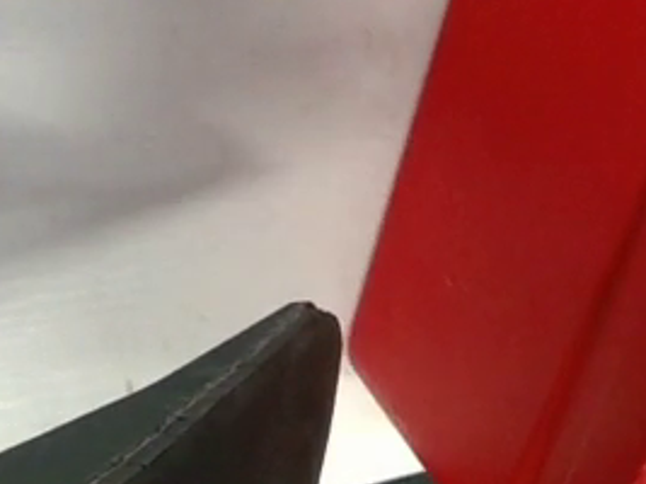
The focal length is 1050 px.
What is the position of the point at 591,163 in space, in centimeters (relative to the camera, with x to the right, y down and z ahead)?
(3.7, -1.1, 14.2)

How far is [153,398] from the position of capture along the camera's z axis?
11.2 cm

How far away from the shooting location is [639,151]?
134 millimetres

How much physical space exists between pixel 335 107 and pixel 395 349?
4.4 centimetres

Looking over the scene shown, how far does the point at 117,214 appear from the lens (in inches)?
6.78

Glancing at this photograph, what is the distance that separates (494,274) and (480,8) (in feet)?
0.139

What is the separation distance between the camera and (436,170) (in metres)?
0.175

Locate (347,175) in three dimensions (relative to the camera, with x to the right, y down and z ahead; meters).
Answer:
(0.005, -0.012, 0.187)

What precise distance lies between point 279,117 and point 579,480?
0.243ft

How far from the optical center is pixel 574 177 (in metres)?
0.145

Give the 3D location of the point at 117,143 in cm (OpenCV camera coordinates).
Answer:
(-2.9, -1.5, 16.5)

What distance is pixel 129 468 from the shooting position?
0.308ft

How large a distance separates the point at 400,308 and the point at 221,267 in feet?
0.102

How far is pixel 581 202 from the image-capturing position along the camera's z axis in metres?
0.144

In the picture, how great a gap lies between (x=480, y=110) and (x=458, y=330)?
3.6 cm

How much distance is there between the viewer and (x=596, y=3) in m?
0.141

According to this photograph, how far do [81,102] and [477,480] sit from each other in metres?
0.083

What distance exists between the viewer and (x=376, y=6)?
6.65 inches
